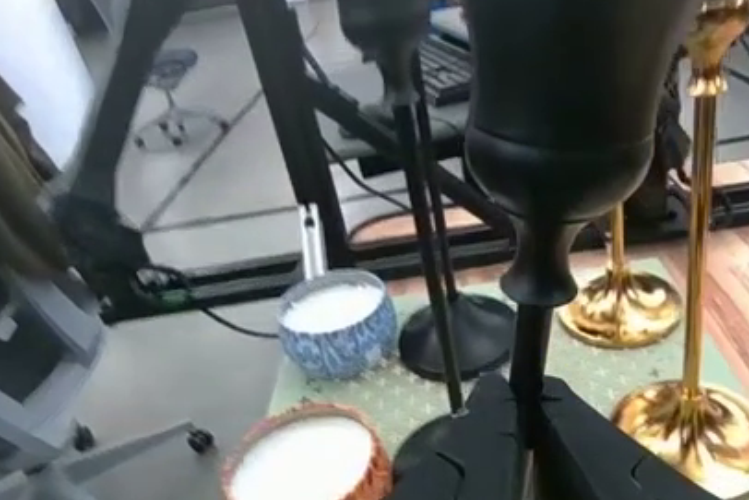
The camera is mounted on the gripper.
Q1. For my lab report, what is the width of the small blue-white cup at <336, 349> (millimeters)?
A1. My estimate is 59 millimeters.

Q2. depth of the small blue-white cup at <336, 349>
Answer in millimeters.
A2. Roughly 298 millimeters from the viewpoint.

